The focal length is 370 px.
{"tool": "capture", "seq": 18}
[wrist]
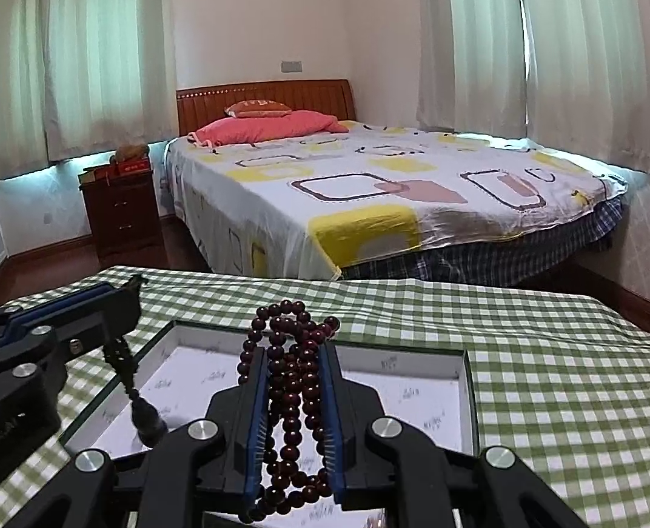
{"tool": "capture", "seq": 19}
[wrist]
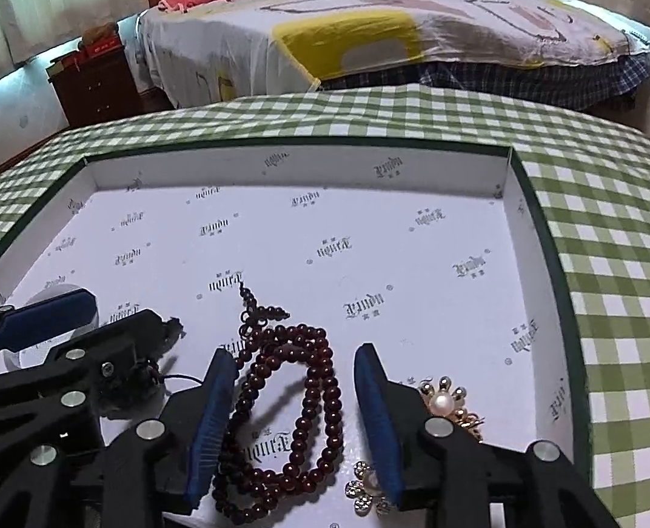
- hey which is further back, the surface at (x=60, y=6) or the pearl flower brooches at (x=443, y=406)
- The surface at (x=60, y=6) is further away.
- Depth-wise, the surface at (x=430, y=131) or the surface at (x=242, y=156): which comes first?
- The surface at (x=242, y=156), by the look of it.
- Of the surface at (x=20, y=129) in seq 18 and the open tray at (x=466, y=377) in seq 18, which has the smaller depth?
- That's the open tray at (x=466, y=377) in seq 18.
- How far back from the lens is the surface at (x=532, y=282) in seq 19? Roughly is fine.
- Looks like 16 centimeters.
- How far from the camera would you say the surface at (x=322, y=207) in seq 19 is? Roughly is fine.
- It's about 22 centimeters away.
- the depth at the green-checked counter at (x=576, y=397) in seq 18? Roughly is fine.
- The depth is 31 centimeters.
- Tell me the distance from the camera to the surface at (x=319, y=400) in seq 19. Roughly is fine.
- Close to 13 centimeters.
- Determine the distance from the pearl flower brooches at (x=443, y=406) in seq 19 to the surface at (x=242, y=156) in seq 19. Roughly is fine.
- Somewhere around 19 centimeters.
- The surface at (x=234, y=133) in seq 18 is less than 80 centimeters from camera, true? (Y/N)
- N
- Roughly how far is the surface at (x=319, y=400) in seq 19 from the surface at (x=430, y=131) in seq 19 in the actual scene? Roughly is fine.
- 23 centimeters or so.
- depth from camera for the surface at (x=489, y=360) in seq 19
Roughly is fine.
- Looks like 14 centimeters.
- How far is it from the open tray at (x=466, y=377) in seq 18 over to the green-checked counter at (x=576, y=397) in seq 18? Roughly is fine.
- Somewhere around 14 centimeters.
